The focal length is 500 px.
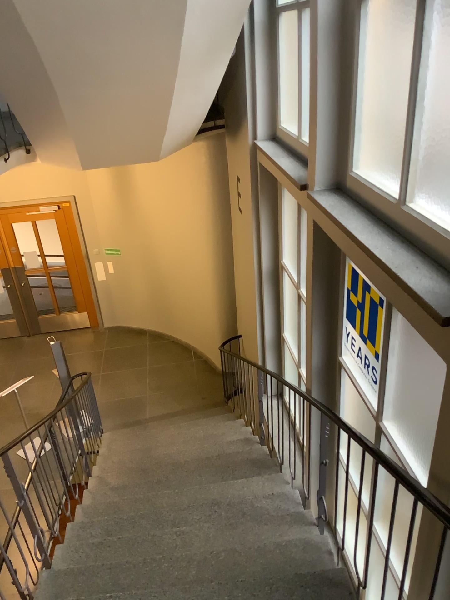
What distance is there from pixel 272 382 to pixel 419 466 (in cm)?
207

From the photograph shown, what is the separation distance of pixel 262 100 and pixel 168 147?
1.03 meters

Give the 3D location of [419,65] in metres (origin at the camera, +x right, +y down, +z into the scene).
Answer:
(0.76, -0.89, 1.94)

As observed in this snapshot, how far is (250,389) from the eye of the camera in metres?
4.79

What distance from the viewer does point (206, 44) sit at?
2.93m

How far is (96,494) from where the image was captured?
12.8 ft

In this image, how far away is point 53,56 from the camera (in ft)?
8.77

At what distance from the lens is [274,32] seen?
3.96 meters

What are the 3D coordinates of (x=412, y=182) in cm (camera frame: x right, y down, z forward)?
(81, -48, 213)

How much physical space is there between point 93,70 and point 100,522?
9.48ft

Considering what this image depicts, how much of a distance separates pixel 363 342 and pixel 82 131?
8.62ft

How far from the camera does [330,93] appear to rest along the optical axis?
268cm

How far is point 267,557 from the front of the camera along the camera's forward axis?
2719 millimetres

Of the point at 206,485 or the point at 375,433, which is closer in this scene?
the point at 375,433

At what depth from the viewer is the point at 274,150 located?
4207mm

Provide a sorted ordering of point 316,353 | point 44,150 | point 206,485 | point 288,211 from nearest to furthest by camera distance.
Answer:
point 316,353
point 206,485
point 288,211
point 44,150

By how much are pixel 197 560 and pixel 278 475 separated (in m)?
1.31

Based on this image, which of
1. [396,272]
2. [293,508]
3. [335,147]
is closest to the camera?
[396,272]

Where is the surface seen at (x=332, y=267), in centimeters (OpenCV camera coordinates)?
(69, -17, 316)

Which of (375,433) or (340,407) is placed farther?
(340,407)

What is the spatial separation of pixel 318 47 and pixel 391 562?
8.03ft

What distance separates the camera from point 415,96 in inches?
78.9
